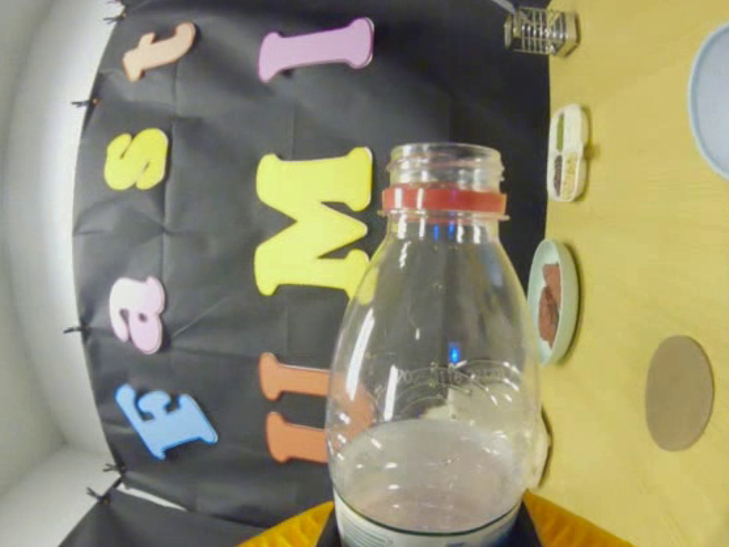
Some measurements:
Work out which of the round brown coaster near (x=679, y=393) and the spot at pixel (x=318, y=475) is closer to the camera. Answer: round brown coaster near (x=679, y=393)
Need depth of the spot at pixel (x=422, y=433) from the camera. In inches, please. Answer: 3.5
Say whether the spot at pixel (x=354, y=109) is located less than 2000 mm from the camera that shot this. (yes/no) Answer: yes
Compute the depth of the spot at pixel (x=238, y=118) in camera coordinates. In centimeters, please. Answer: 102.0
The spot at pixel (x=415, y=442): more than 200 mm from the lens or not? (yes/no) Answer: no
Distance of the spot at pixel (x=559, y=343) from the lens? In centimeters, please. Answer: 51.7
